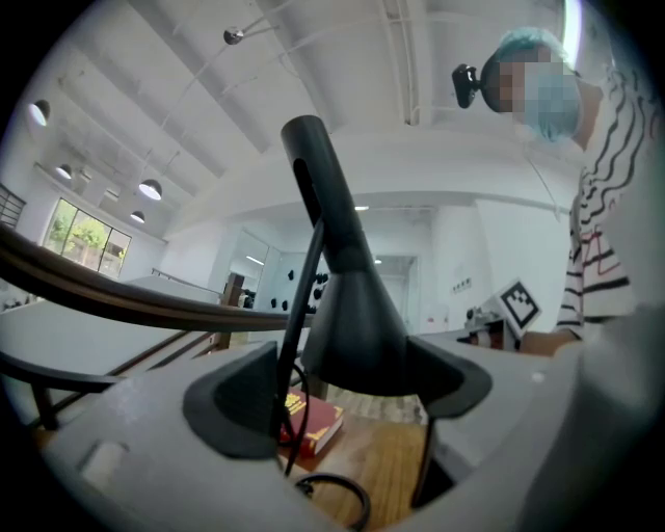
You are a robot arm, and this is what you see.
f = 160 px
Question: what's the real distance the thin lamp stem near (296, 323) to the spot at (450, 224)
Use feet. Reply in plain English.
Answer: I get 8.5 ft.

Question: please estimate depth for the thin lamp stem near (296, 323)
Use feet. Reply in plain English.
Answer: Roughly 0.4 ft from the viewpoint.

Question: What's the range from the camera to the spot at (280, 127) (feet)? Reply in plain English.
Answer: Looks like 7.4 ft.

Question: need distance the spot at (318, 296) to the spot at (233, 174)
Use feet. Reply in plain English.
Answer: I'd say 11.9 ft.

